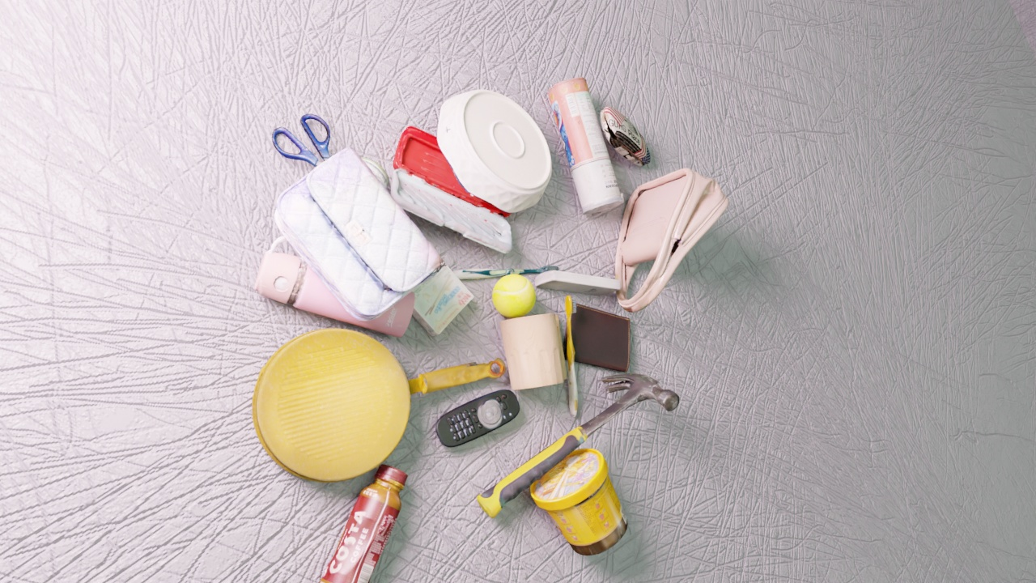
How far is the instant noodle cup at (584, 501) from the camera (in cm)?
108.4
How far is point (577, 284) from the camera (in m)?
1.170
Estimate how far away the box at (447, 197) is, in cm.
109.7
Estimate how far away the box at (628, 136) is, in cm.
126.2
